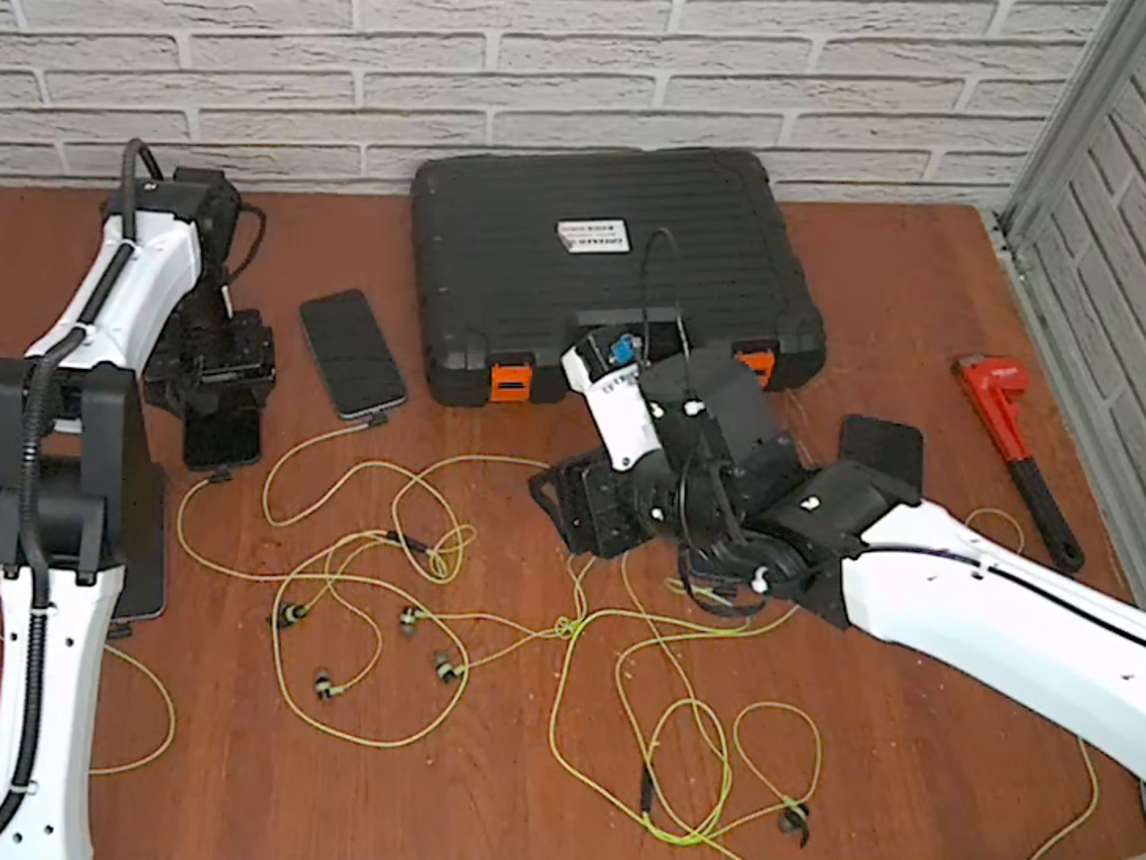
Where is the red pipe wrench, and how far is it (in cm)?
(996, 382), 107.7 cm
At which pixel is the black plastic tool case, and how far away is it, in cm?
(697, 248), 111.0 cm
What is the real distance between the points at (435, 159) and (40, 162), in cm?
42.6
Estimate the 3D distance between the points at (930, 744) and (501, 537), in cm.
37.0
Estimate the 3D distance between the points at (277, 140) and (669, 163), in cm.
41.4
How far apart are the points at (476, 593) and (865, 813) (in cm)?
33.5
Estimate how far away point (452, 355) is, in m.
1.029
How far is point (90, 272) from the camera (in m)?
0.761
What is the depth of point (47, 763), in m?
0.667
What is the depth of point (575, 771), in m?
0.863
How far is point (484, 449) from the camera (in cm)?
104.8
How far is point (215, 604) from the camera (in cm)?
95.1
